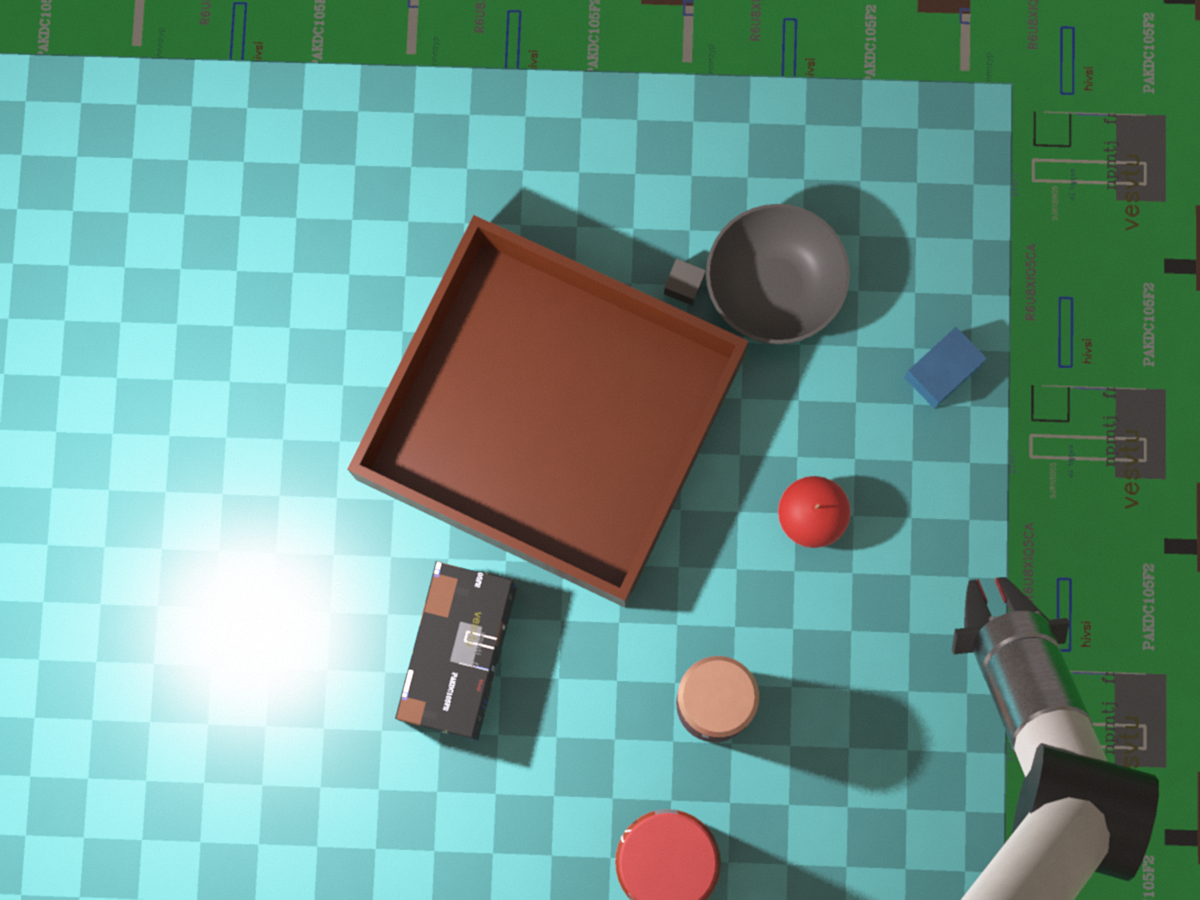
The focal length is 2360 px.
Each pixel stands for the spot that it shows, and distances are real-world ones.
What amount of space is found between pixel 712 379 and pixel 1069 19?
1264 millimetres

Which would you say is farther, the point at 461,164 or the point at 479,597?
the point at 461,164

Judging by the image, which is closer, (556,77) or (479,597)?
(479,597)

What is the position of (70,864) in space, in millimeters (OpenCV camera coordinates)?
(-455, 356, 2022)

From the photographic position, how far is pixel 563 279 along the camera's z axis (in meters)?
2.085

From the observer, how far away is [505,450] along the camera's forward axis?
81.50 inches

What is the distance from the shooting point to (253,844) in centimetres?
202.2

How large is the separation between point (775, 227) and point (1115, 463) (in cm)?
108.2

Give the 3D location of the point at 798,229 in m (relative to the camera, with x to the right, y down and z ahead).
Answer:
(0.175, -0.195, 2.079)

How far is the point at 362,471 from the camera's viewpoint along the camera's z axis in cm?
200.6

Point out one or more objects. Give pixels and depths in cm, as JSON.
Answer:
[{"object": "block", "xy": [945, 367], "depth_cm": 204.5}, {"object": "can", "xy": [717, 699], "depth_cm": 191.3}]

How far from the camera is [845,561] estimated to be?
6.731ft

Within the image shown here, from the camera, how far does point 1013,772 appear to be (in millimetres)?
2954

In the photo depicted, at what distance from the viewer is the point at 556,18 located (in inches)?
123.02

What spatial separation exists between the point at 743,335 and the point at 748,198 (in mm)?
139

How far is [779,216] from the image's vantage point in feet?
6.797

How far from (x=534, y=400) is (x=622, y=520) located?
0.132 metres
